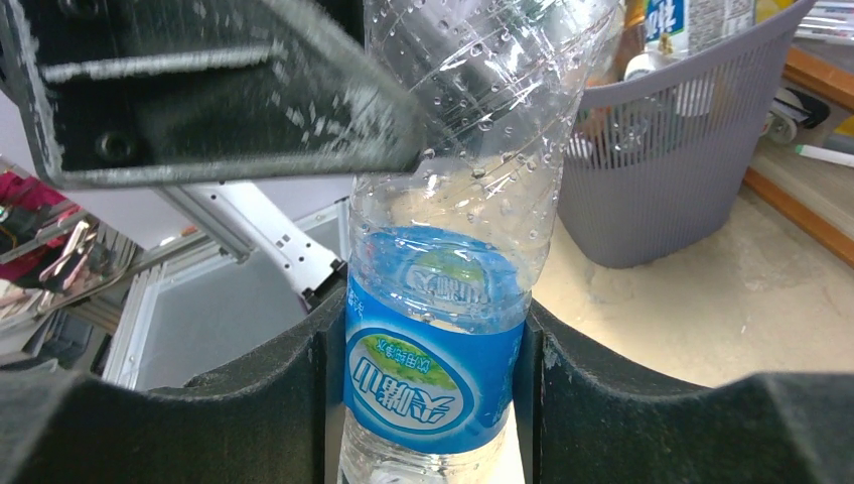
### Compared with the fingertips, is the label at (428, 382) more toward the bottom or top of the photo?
Bottom.

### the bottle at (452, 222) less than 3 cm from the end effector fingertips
Nope.

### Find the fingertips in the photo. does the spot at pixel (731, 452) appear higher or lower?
Lower.

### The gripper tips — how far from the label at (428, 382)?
2.0 in.

